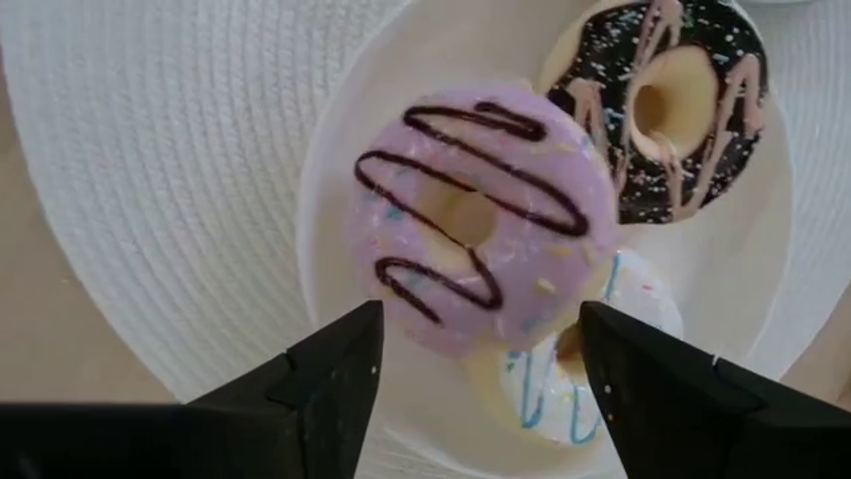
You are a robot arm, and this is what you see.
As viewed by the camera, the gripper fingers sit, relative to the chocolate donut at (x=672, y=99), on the left.
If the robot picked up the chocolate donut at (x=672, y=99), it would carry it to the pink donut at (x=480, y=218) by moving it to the left in the frame.
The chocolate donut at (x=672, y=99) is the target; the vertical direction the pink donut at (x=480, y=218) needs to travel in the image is up.
